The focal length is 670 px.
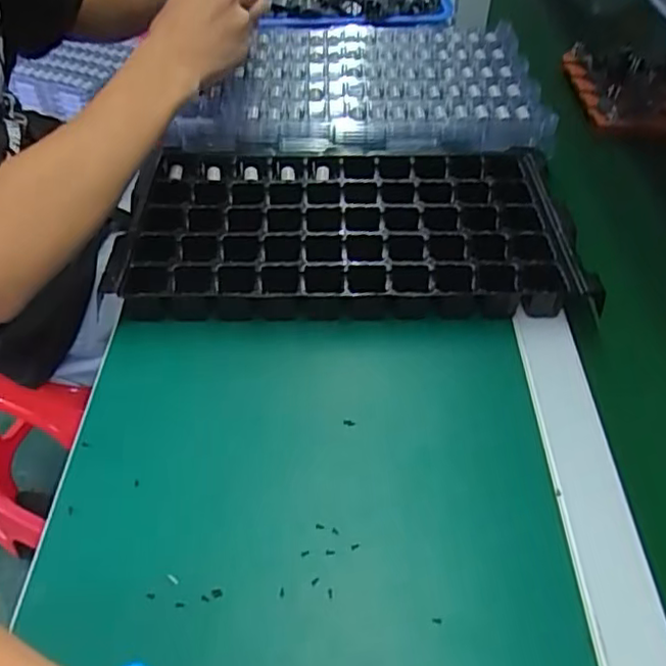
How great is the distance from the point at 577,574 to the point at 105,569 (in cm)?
25.7

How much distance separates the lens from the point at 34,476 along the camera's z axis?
1.226 meters

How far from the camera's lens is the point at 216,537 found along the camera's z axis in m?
0.376

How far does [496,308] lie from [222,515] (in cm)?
24.5

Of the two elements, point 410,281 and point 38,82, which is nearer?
point 410,281

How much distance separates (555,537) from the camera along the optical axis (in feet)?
1.239

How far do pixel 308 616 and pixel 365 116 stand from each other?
0.452 m

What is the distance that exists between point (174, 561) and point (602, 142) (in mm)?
602

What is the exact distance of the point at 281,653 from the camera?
333 mm

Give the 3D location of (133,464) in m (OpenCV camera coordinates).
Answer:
(-0.122, 0.080, 0.408)

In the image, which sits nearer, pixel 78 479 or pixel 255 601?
pixel 255 601

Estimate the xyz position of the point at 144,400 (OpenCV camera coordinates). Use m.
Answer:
(-0.126, 0.045, 0.446)

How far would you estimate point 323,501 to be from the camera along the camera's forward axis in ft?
1.289

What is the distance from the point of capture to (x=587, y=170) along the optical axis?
0.628 m

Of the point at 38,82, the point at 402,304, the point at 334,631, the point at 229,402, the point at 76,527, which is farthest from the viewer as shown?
the point at 38,82

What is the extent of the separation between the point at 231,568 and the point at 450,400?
177mm

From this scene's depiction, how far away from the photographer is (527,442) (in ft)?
1.378

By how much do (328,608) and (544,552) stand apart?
0.124 m

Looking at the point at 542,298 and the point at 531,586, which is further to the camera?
the point at 542,298

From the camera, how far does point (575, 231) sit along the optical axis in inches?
21.46

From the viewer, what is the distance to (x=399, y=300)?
483 mm

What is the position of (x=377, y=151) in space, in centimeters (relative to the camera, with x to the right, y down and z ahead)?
(4.0, -16.5, 60.7)

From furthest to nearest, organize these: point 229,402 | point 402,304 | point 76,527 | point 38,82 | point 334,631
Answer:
1. point 38,82
2. point 402,304
3. point 229,402
4. point 76,527
5. point 334,631
